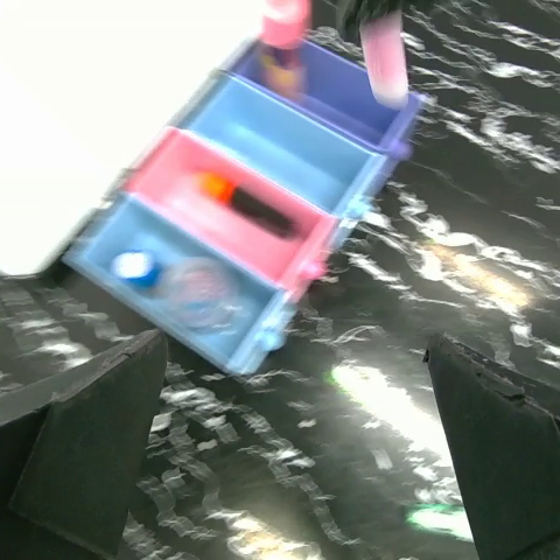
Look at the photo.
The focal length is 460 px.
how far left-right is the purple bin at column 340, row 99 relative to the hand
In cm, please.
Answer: The arm's lateral step to align the jaws with the purple bin at column 340, row 99 is 3.8 cm to the right.
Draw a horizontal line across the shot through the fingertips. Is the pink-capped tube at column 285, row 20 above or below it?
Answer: The pink-capped tube at column 285, row 20 appears above the fingertips in the shot.
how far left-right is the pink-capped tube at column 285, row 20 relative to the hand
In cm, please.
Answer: The arm's lateral step to align the jaws with the pink-capped tube at column 285, row 20 is 1.6 cm to the left.
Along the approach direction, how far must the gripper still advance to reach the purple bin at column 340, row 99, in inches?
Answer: In the pointing direction, the distance still to close between the jaws and the purple bin at column 340, row 99 is 15.1 in.
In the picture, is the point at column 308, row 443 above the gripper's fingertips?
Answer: No.
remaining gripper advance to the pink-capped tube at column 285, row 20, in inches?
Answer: The along-axis distance from the fingertips to the pink-capped tube at column 285, row 20 works out to 13.2 in.
